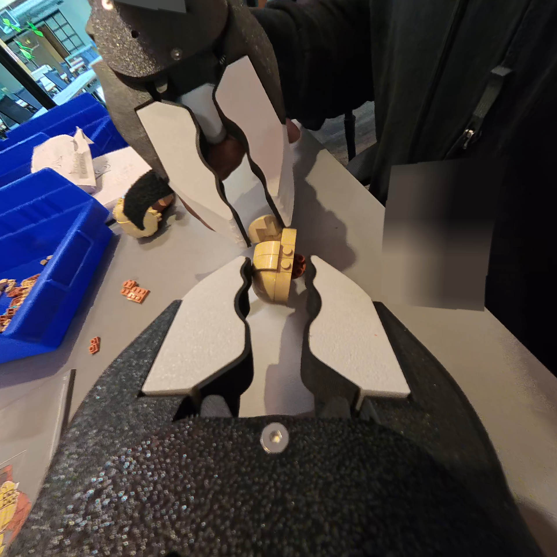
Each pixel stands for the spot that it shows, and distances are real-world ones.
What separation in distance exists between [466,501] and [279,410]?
0.405ft

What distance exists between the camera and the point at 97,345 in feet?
0.769

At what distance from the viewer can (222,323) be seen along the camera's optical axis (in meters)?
0.082

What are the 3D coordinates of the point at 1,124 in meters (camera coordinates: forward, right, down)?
(4.132, -4.896, -2.732)

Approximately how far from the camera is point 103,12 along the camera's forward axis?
0.393ft

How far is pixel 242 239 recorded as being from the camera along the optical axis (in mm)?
139

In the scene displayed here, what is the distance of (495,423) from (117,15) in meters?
0.281

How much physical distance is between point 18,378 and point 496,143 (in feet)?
1.510

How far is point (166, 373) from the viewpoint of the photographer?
66 millimetres

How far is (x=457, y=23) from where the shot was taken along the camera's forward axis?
0.443 ft

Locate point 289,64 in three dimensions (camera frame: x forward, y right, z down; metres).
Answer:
(0.224, 0.011, -0.205)

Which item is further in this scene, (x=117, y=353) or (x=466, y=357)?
(x=117, y=353)

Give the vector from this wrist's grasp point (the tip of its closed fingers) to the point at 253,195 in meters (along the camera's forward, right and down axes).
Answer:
(0.151, -0.031, -0.094)

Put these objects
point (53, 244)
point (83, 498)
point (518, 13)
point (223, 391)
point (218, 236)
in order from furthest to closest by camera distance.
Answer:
1. point (53, 244)
2. point (218, 236)
3. point (518, 13)
4. point (223, 391)
5. point (83, 498)

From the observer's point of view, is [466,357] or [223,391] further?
[466,357]

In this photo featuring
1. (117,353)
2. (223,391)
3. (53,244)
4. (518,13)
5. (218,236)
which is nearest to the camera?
(223,391)

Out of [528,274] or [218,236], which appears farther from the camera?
[218,236]

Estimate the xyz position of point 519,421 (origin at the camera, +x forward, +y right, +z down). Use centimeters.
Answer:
(11.4, 11.8, 6.9)

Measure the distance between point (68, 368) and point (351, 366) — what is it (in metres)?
0.290

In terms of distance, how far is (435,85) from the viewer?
16.4 centimetres

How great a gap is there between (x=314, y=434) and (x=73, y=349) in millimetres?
298

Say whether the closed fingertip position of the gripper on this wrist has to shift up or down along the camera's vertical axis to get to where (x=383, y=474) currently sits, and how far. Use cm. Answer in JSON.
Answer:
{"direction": "down", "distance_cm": 4.8}

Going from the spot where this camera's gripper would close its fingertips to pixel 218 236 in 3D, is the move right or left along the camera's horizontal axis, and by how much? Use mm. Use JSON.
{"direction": "left", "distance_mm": 69}

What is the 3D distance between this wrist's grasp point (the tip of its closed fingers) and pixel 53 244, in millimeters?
421

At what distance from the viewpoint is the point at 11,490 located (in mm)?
177

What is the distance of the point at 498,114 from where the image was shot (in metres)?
0.138

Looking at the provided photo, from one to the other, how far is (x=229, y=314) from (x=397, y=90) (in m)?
0.240
